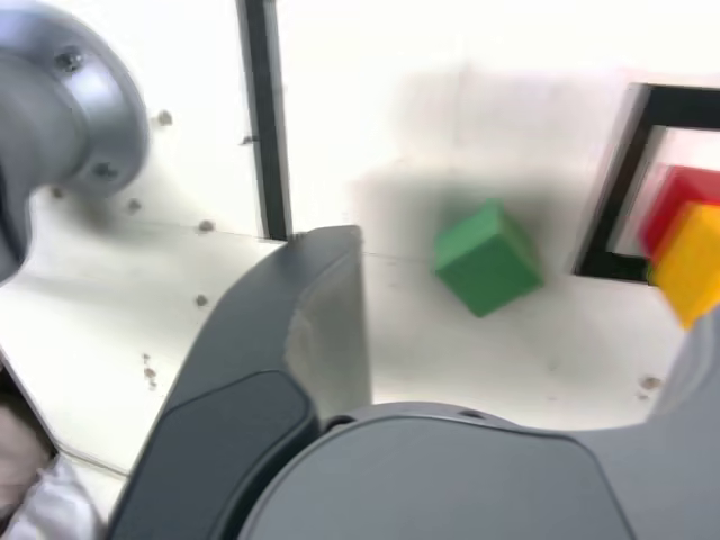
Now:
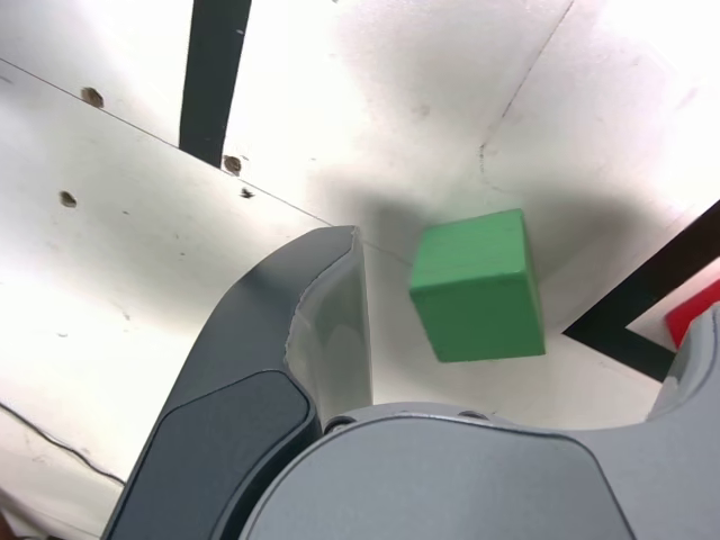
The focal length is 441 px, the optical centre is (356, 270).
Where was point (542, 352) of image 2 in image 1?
[541, 288]
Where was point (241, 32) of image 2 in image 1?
[284, 156]
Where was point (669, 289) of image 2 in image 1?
[626, 214]
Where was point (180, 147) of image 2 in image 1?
[270, 237]
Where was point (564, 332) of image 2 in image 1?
[572, 273]
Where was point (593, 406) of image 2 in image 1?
[627, 327]
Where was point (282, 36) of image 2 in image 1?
[309, 149]
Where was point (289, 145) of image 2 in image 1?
[333, 211]
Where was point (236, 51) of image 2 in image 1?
[285, 167]
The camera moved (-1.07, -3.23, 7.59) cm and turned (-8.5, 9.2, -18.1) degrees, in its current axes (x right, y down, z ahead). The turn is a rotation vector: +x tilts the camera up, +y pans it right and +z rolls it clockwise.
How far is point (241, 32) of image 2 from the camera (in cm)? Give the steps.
Same point in image 1: (284, 156)
Lens distortion: small
Without the rotation = (284, 156) rotated by (8.5, -9.2, 18.1) degrees = (258, 48)
Disparity in x = 258 − 241 = 17 px
Pixels from centre = 258 − 356 = -98 px
Depth = (focal length × move right − pixels from centre × move ahead) ÷ disparity = (441 × (-1.07) − (-98) × 7.59) ÷ 17 = (-471.87 − (-743.82)) ÷ 17 = 271.95 ÷ 17 = 16.0 cm
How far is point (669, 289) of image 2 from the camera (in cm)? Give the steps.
Same point in image 1: (626, 214)
Lens distortion: small
Without the rotation = (626, 214) rotated by (8.5, -9.2, 18.1) degrees = (554, 226)
Disparity in x = 554 − 669 = -115 px
Pixels from centre = 554 − 356 = 198 px
Depth = (focal length × move right − pixels from centre × move ahead) ÷ disparity = (441 × (-1.07) − 198 × 7.59) ÷ (-115) = (-471.87 − 1502.82) ÷ (-115) = -1974.69 ÷ (-115) = 17.2 cm
